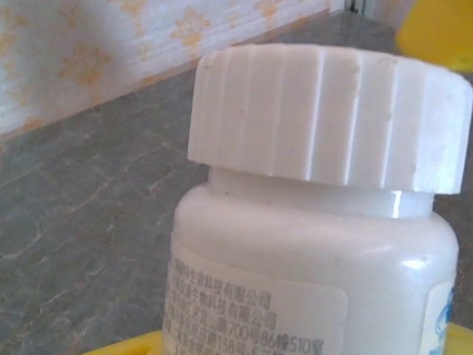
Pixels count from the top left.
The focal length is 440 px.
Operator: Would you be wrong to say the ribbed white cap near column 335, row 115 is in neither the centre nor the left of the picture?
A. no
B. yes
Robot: A
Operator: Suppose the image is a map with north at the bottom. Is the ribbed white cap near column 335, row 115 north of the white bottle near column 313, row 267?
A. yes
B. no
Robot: B
